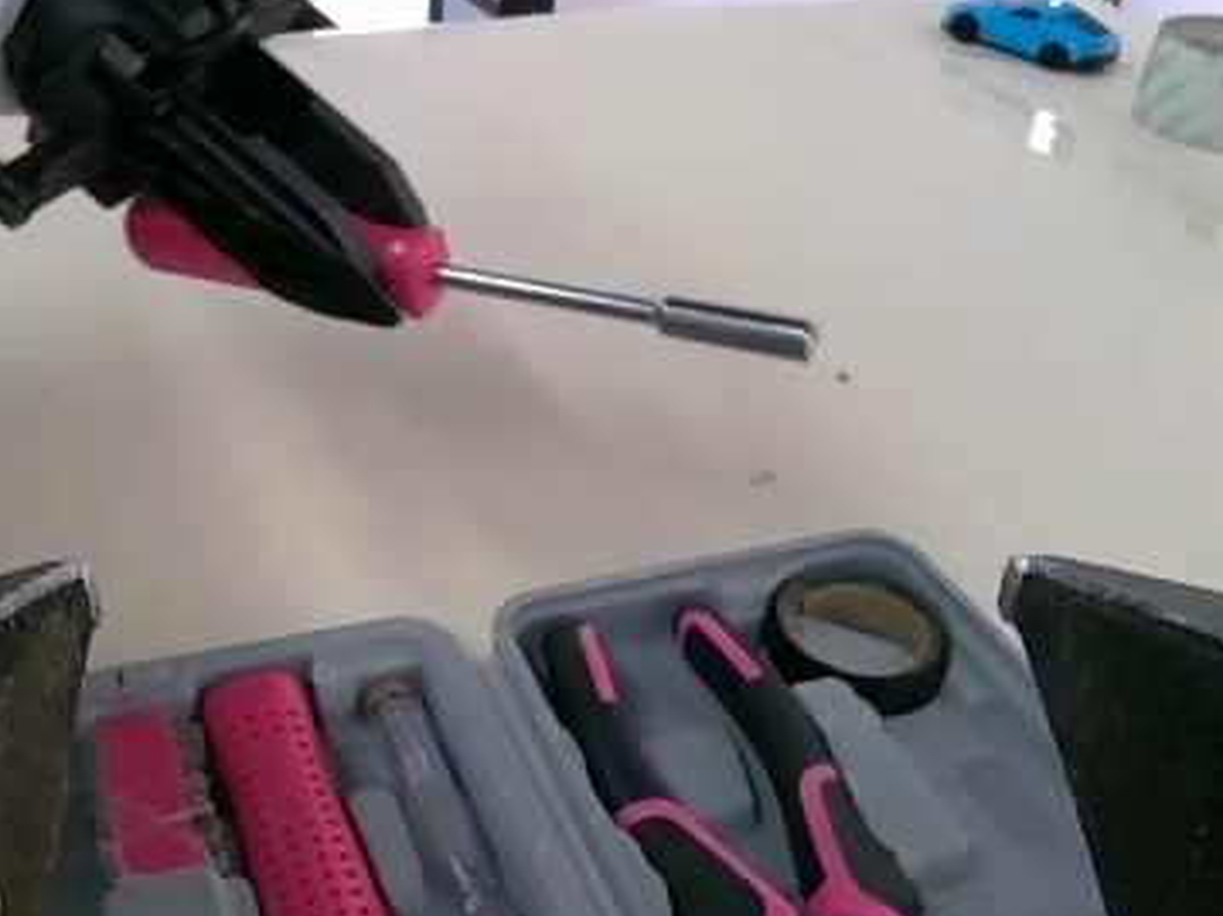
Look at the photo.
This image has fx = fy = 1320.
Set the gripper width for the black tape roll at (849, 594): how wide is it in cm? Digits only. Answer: 4
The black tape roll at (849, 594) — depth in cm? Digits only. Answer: 33
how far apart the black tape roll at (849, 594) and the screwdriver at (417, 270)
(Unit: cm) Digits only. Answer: 14
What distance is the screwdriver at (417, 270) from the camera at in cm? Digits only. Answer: 32
